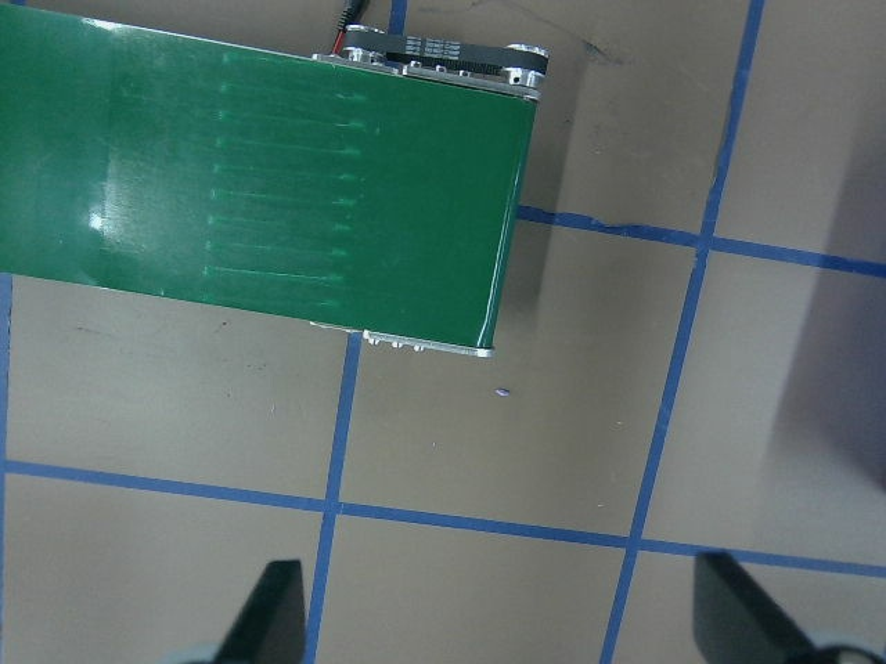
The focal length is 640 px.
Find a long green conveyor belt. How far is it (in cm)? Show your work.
Position in the image: (176, 166)
Opposite edges: (224, 304), (268, 52)
Size in pixels = √((268 - 224)² + (304 - 52)²) = 256 px
True size ≈ 14.6 cm
Depth = focal length · true size / size in pixels = 640 · 14.6 / 256 = 36.5 cm
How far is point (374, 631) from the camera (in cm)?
50.9
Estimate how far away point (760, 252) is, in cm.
46.6
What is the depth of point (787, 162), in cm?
45.4
